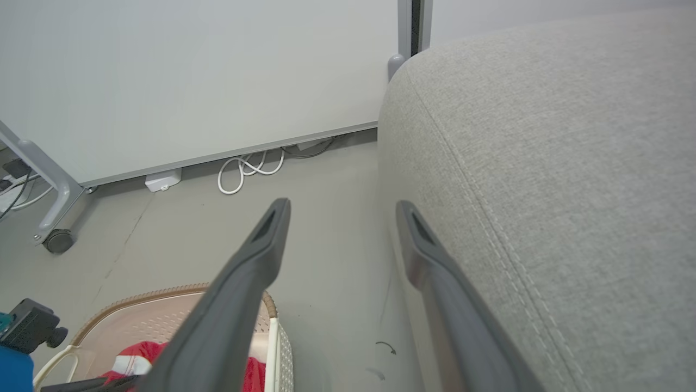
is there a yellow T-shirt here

no

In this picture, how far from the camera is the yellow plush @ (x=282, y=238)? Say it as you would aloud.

not in the image

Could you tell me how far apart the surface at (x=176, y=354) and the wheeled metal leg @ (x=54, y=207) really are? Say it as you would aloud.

ninety-eight centimetres

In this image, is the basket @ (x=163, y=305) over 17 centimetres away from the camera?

yes

